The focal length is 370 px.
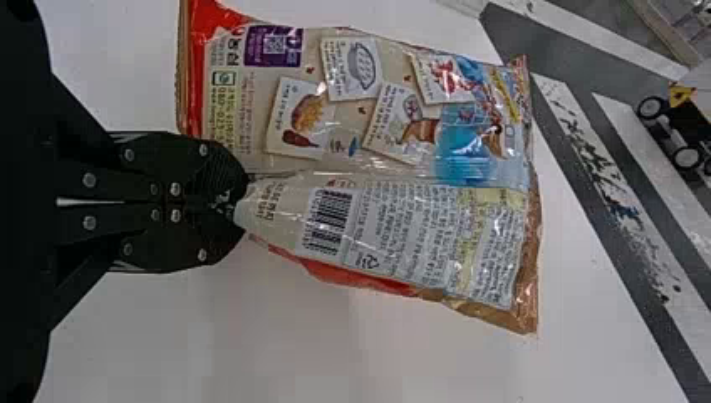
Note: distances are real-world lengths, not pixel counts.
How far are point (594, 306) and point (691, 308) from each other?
216.7cm

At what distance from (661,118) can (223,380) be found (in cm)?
428.7

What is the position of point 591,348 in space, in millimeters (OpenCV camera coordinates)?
(212, 137, 333)

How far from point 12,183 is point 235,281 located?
0.474 ft

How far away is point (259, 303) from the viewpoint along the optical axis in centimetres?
22.8

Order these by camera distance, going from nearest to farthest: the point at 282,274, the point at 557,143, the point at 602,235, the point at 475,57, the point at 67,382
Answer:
the point at 67,382 → the point at 282,274 → the point at 475,57 → the point at 602,235 → the point at 557,143

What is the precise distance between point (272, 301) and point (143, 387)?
7.9cm

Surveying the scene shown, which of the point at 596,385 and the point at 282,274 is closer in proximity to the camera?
the point at 282,274

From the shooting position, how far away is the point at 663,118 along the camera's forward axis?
329.9 centimetres

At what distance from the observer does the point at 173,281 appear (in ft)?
0.703

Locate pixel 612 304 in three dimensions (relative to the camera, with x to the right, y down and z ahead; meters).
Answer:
(0.266, 0.111, 0.381)

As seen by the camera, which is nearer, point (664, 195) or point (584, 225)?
point (584, 225)

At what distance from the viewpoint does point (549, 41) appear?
121.72 inches

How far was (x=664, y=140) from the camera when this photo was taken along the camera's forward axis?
3071 millimetres

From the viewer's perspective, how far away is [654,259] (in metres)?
1.974

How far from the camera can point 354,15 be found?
0.458 meters

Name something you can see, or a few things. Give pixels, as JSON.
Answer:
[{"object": "barcode", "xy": [326, 220]}]

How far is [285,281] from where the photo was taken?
24.2cm
